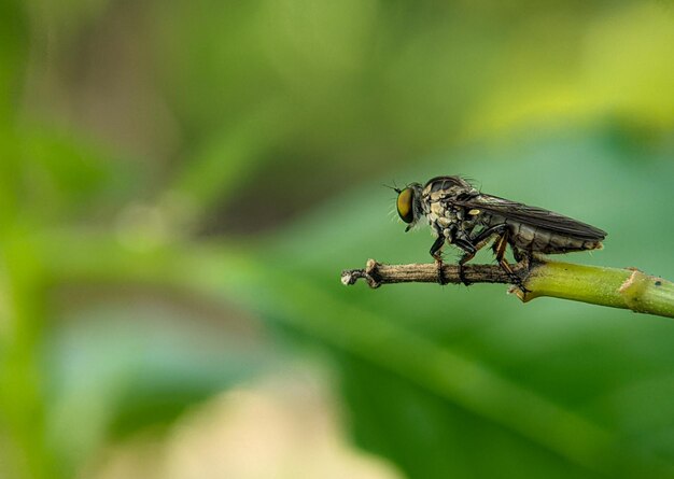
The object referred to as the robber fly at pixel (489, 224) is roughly 1.4 centimetres long.
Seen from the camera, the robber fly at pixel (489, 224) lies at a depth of 9.1 centimetres.
